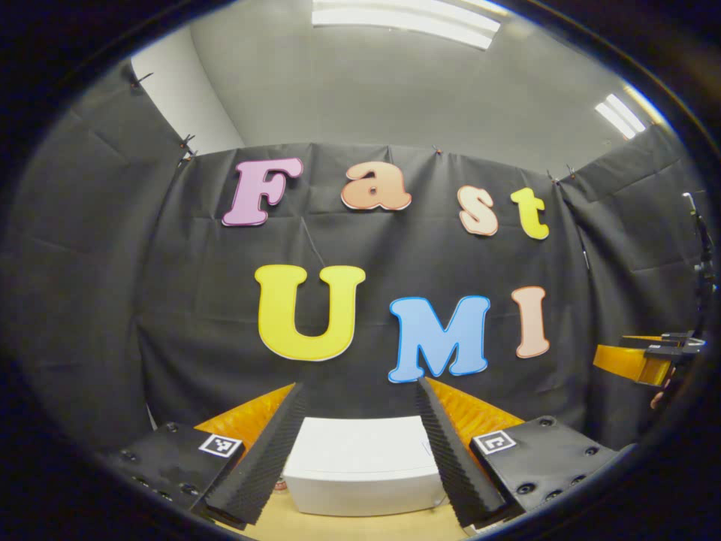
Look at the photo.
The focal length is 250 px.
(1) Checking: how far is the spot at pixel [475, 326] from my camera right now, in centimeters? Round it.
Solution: 73 centimeters
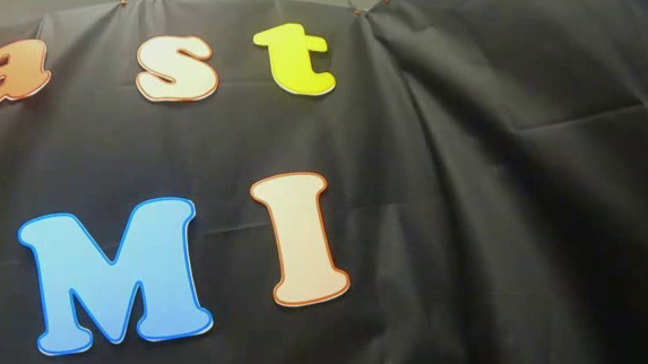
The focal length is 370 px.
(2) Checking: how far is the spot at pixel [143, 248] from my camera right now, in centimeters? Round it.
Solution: 60 centimeters
